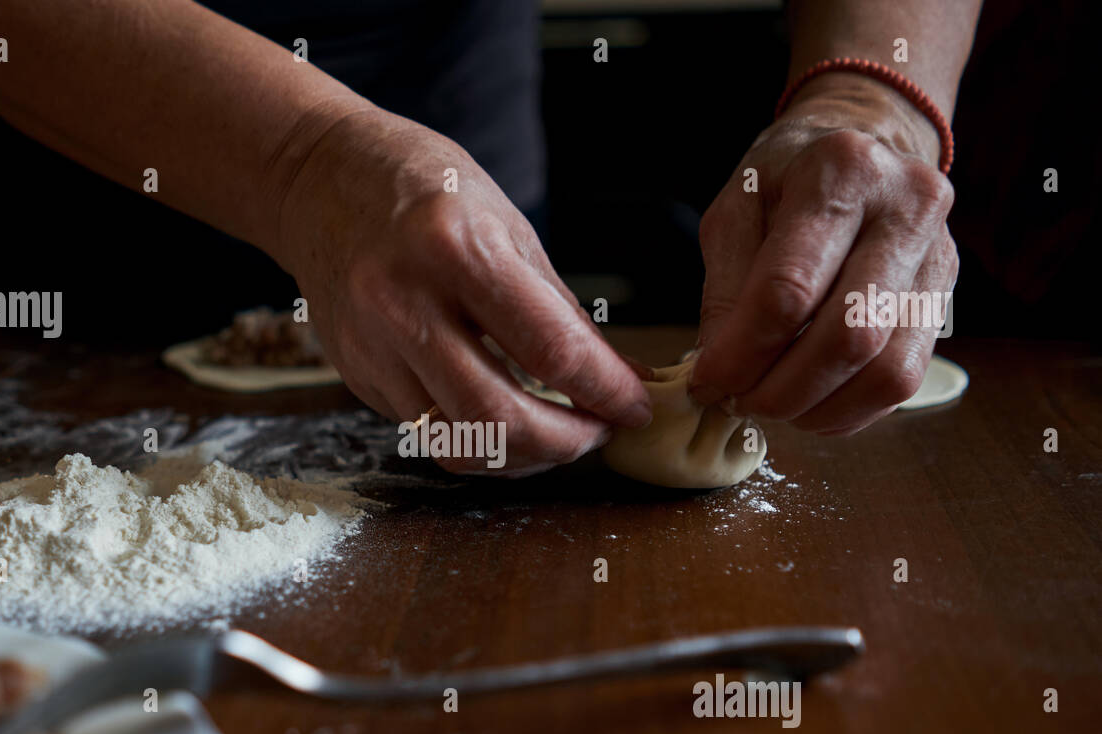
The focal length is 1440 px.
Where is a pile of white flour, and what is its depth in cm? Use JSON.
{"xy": [130, 543], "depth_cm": 44.7}
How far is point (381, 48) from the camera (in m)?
0.680
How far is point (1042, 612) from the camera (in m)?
0.406
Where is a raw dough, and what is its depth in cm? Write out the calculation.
Location: (685, 439)
Opposite edges: (619, 430), (767, 452)
Apparent span = √((767 - 619)² + (452 - 430)²) = 150 px
Actual span ≈ 5.1 cm
Depth = focal length × actual span / apparent span = 1440 × 5.1 / 150 = 49.0 cm
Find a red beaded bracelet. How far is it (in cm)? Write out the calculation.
Location: (886, 79)
Opposite edges: (810, 68), (951, 129)
Apparent span = √((951 - 810)² + (129 - 68)²) = 154 px
Actual span ≈ 5.7 cm
Depth = focal length × actual span / apparent span = 1440 × 5.7 / 154 = 53.3 cm
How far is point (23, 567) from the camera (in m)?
0.434
